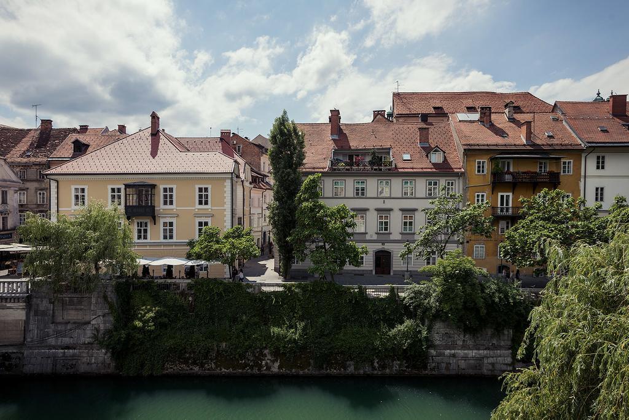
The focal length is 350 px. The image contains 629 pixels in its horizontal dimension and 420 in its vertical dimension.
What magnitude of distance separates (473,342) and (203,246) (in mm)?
15057

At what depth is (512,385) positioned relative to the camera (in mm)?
9391

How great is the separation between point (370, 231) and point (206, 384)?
1466 cm

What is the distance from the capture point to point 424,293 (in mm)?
18016

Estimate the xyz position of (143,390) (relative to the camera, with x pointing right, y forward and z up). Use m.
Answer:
(-7.83, 16.25, -8.27)

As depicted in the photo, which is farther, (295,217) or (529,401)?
(295,217)

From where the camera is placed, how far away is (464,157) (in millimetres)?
26016

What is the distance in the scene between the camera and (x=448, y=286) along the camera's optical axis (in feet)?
57.3

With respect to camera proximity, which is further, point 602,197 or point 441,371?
point 602,197

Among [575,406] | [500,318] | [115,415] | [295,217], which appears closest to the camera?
[575,406]

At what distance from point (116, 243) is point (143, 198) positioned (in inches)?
265

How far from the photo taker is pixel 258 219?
124ft

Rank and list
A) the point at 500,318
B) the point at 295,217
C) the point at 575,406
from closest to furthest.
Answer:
the point at 575,406 → the point at 500,318 → the point at 295,217

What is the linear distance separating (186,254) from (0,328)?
9.28 meters

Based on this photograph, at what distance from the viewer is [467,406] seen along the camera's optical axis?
15.1 meters

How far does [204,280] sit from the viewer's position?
18797mm

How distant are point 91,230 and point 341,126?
19.8 m

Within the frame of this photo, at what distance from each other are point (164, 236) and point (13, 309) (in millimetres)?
8653

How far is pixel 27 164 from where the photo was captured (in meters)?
33.6

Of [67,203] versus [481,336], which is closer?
[481,336]

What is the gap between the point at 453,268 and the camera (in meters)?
17.7

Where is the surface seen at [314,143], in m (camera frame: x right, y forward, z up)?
(0.02, 28.48, 5.32)

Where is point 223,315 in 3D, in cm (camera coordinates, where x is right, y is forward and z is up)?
(-470, 1828, -544)
